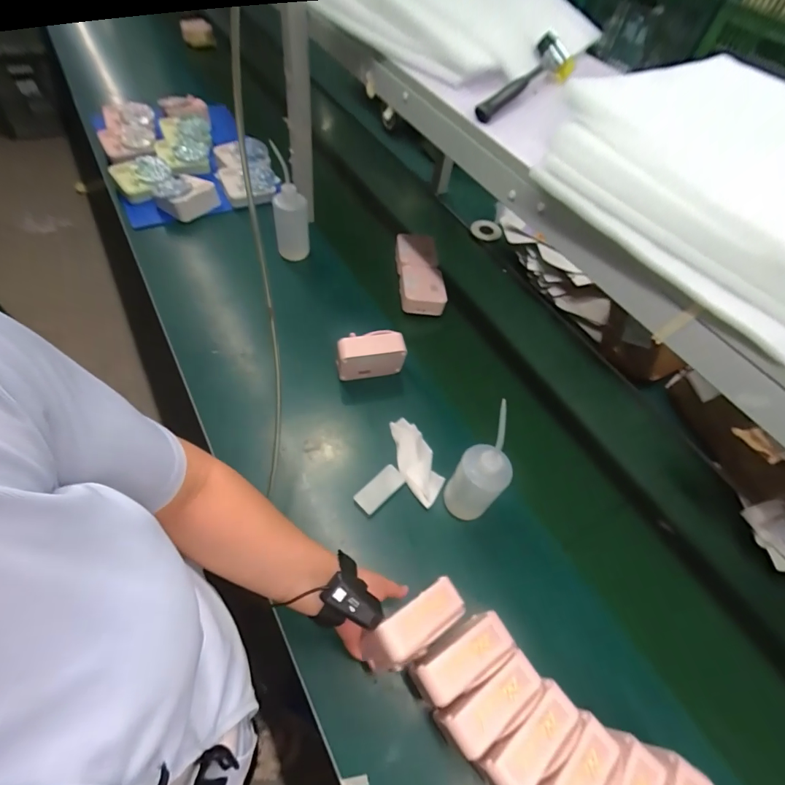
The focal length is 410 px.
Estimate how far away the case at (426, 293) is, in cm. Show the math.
Opposite edges: (423, 264), (423, 315)
True span across the view ≈ 12.4 cm
Apparent span = 315 - 264 = 51 px
Distance from the camera = focal length · true span / apparent span = 410 · 12.4 / 51 = 99.7 cm
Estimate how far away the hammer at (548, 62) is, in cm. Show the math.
Opposite edges: (561, 41), (483, 123)
True span across the view ≈ 15.9 cm
Apparent span = √((561 - 483)² + (123 - 41)²) = 113 px
Distance from the camera = focal length · true span / apparent span = 410 · 15.9 / 113 = 57.7 cm
